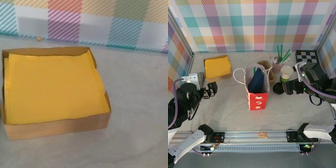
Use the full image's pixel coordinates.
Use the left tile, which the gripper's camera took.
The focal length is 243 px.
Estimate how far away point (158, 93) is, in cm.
61.8
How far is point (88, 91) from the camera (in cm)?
54.4
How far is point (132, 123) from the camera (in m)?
0.55
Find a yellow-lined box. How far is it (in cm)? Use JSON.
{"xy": [53, 91], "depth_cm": 53.0}
